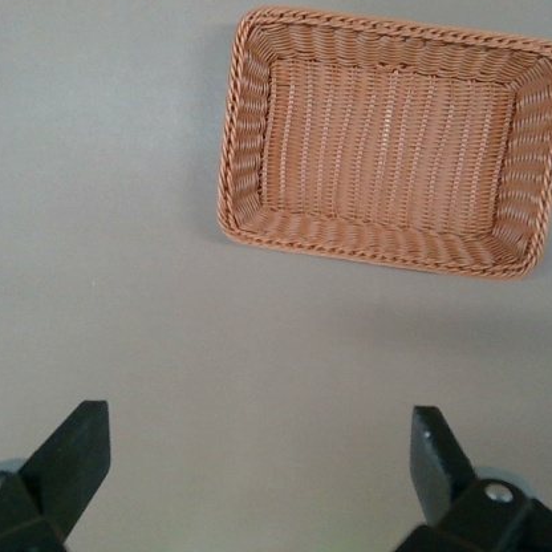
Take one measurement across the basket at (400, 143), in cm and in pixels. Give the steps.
Real span ≈ 24.5 cm
Opposite edges: (378, 263), (408, 23)
Span in pixels = √((408 - 378)² + (263 - 23)²) = 242 px
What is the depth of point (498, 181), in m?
0.586
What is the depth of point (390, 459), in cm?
63.9
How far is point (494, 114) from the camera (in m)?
0.575
